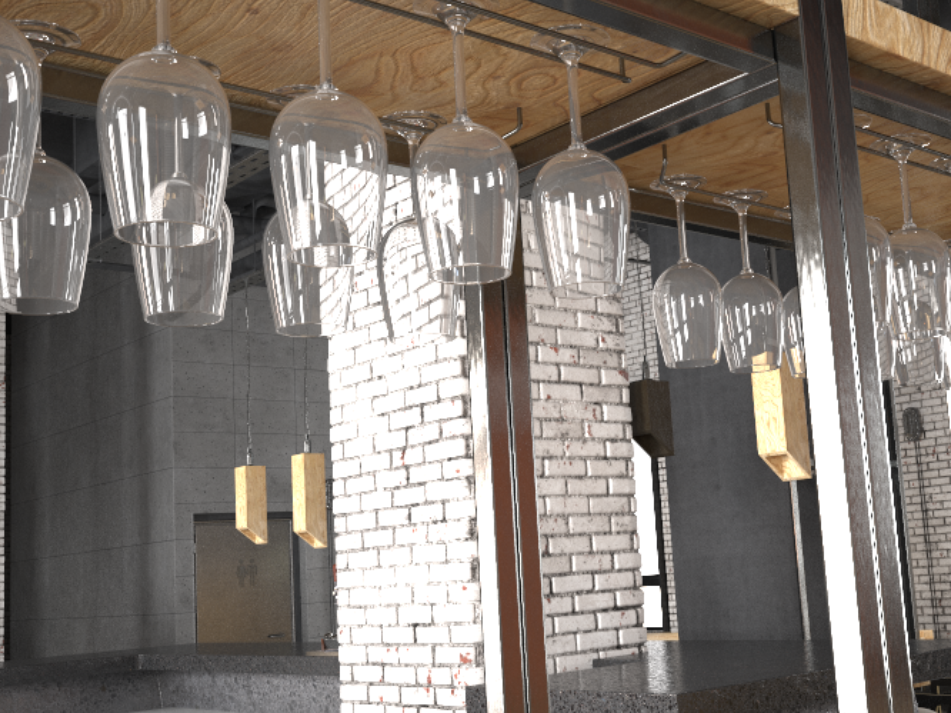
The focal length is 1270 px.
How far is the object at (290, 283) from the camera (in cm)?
140.7
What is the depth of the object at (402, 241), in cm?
150.7
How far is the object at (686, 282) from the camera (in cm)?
182.1
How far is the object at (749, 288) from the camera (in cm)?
191.4
